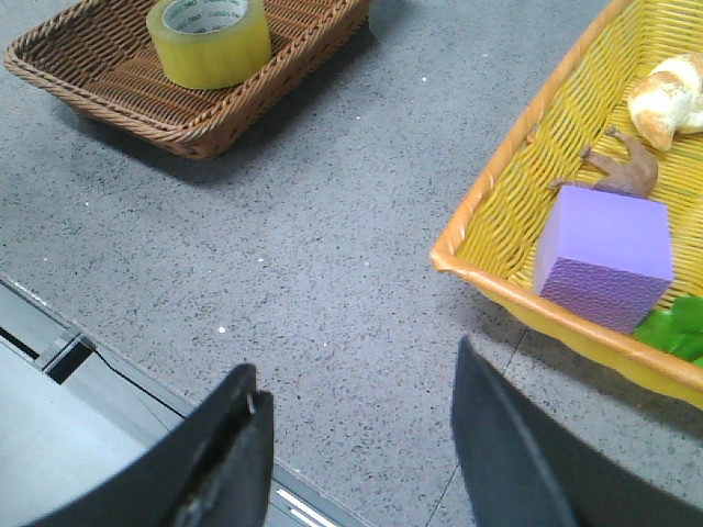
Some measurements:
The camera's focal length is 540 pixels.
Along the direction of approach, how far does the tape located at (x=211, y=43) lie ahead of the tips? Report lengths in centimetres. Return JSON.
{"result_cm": 42.0}
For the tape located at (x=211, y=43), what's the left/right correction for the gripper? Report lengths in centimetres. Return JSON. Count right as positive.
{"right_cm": -12.8}
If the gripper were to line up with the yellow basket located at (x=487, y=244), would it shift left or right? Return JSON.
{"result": "right"}
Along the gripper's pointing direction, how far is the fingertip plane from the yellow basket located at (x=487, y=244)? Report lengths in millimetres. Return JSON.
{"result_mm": 225}
